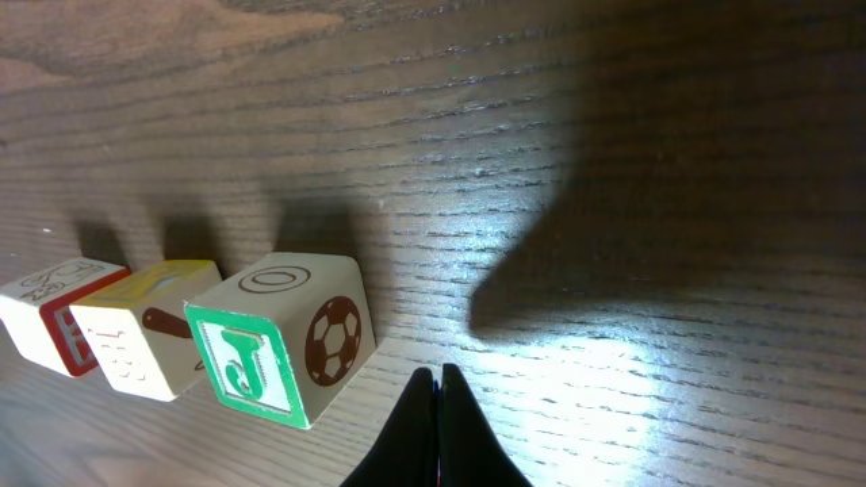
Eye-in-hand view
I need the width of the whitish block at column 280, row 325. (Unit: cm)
about 4.0 centimetres
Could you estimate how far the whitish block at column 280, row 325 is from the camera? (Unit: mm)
about 89 millimetres
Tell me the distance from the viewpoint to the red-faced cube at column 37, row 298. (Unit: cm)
about 14.1 centimetres
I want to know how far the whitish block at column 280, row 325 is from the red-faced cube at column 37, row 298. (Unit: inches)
about 4.3 inches
